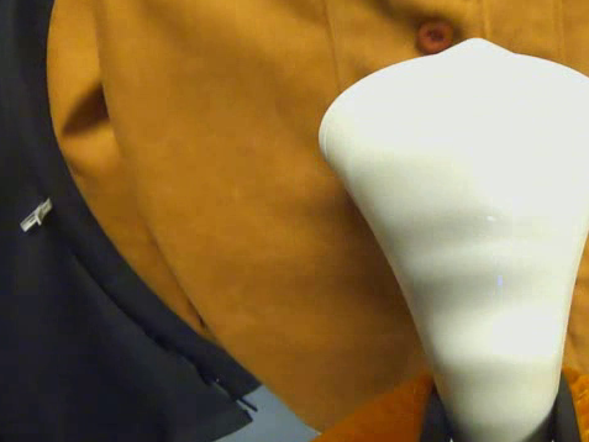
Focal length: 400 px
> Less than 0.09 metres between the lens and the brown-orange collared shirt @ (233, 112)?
No
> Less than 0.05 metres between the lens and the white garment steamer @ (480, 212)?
No
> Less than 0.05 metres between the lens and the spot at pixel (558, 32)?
No
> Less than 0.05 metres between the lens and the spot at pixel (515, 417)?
No
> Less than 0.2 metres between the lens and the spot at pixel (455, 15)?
Yes
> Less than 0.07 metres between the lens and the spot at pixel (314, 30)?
No
